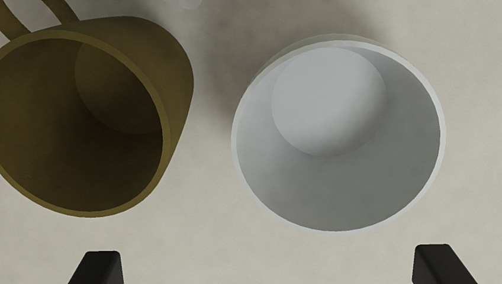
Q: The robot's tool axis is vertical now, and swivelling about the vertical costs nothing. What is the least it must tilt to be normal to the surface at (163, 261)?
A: ~0 deg.
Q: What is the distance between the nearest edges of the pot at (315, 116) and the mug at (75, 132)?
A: ~2.7 centimetres.
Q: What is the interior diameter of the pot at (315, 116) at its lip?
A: ~10.4 centimetres.
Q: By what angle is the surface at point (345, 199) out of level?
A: ~79 deg.
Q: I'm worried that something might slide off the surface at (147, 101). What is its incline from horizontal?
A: ~0 deg.
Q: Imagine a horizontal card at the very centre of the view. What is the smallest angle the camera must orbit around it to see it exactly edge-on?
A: ~66 deg.
